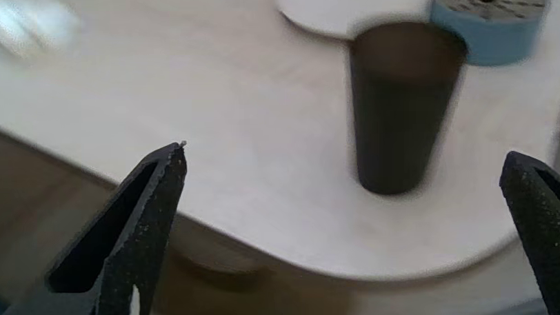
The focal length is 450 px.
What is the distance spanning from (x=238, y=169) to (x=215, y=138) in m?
0.054

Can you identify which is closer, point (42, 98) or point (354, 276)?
point (354, 276)

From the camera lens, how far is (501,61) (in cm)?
47.4

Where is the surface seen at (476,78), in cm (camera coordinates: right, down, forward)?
(20.8, -8.3, 47.1)

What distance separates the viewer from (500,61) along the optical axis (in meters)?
0.474

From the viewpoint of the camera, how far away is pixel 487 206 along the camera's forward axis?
0.340m

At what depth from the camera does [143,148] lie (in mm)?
441

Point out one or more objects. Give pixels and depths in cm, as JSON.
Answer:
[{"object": "cup", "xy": [401, 114], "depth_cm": 28.9}]

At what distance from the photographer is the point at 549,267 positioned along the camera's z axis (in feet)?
0.332

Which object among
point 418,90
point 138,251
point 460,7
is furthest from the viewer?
point 460,7

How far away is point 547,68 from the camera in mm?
472

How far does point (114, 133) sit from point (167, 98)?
0.242 feet

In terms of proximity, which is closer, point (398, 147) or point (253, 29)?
point (398, 147)

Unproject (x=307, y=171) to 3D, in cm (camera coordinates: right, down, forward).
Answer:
(2.5, 1.2, 39.4)

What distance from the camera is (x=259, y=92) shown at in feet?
1.649

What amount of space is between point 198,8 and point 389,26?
1.441 feet

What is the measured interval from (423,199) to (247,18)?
409mm

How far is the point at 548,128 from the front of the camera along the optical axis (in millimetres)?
400
